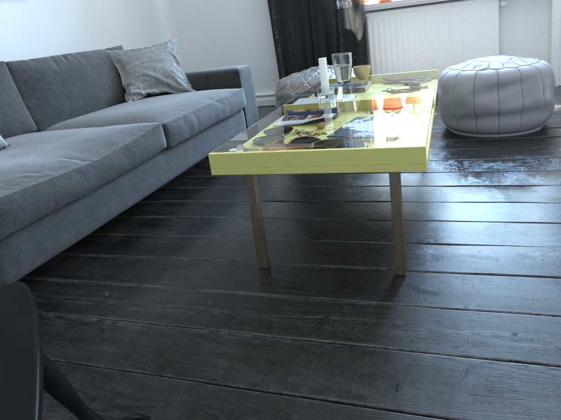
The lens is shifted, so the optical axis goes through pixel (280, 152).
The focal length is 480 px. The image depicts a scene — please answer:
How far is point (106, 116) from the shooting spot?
2.47 metres

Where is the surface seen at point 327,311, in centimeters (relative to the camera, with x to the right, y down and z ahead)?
(12, 41, 126)

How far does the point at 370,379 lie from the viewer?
39.6 inches

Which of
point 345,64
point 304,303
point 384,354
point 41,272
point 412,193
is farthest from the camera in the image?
point 345,64

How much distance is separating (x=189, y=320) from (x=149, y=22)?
3.35 m

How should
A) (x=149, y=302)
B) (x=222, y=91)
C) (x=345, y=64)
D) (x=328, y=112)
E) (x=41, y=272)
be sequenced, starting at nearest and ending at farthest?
1. (x=149, y=302)
2. (x=41, y=272)
3. (x=345, y=64)
4. (x=222, y=91)
5. (x=328, y=112)

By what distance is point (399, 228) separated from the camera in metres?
1.33

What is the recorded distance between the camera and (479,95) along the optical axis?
252 cm

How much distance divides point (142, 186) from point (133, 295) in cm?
68

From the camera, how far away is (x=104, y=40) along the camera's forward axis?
359 centimetres

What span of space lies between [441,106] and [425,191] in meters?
0.96

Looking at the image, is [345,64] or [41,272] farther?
[345,64]

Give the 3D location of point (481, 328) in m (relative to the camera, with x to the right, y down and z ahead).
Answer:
(0.47, 0.41, 1.12)

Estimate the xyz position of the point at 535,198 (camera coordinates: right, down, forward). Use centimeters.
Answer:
(93, 17, 176)

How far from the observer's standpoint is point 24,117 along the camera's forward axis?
237 cm

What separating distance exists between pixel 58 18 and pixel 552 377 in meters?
3.26

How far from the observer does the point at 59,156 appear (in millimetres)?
1763

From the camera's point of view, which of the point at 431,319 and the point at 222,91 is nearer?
the point at 431,319

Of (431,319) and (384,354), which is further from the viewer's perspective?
(431,319)

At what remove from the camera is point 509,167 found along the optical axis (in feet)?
6.91

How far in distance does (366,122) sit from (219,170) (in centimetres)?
711

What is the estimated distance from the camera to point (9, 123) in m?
2.28

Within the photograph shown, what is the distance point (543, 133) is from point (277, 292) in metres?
1.86
